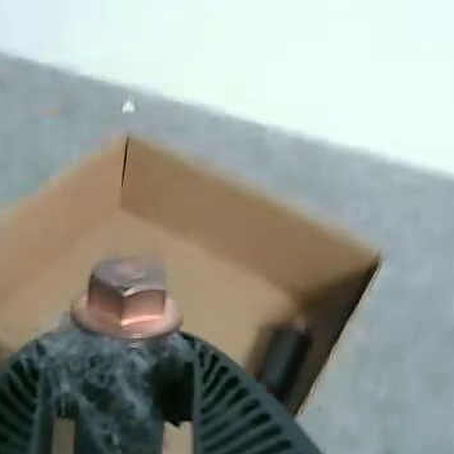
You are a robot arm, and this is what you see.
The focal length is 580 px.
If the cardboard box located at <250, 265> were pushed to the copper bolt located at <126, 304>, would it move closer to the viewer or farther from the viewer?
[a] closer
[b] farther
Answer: [a] closer
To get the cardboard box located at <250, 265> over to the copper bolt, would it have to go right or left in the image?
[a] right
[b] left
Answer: [b] left
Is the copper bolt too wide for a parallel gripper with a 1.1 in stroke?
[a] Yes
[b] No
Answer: [b] No
